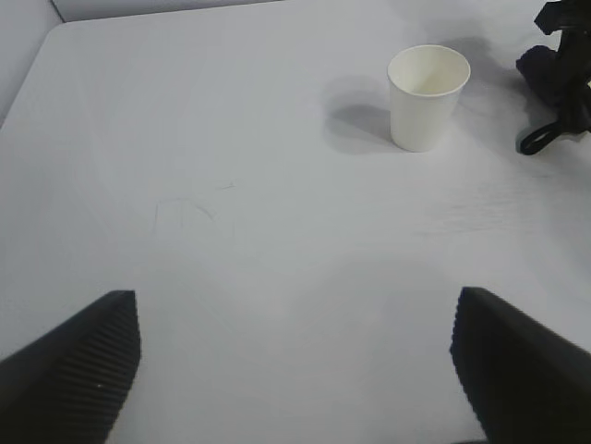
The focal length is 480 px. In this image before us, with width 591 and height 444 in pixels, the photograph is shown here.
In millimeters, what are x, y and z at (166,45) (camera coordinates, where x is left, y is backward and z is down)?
(177, -628, -214)

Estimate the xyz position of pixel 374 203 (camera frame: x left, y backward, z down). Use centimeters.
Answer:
(-6.9, -44.7, -0.5)

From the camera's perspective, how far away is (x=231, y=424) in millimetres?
339

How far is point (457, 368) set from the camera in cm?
12.1

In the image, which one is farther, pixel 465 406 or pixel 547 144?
pixel 547 144

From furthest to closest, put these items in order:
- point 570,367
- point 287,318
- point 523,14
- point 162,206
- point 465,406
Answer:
1. point 523,14
2. point 162,206
3. point 287,318
4. point 465,406
5. point 570,367

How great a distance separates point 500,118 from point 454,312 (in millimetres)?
235

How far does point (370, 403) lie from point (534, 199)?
240mm

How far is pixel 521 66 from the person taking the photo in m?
0.52

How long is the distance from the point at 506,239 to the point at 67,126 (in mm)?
478

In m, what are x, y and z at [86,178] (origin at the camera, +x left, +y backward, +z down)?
(0.223, -0.495, -0.032)

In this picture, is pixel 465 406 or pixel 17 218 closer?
pixel 465 406

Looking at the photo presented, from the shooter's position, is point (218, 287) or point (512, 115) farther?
point (512, 115)

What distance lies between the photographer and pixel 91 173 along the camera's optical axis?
1.637 ft

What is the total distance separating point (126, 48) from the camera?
0.63 metres

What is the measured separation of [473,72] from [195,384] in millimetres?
445

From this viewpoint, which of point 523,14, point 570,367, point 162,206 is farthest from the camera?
point 523,14

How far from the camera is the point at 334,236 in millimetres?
429

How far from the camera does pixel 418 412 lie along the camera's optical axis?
33.4 cm

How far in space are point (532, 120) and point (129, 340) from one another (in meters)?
0.49

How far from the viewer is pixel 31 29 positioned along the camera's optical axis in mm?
635

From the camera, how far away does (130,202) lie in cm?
47.2

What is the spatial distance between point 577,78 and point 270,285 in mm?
351
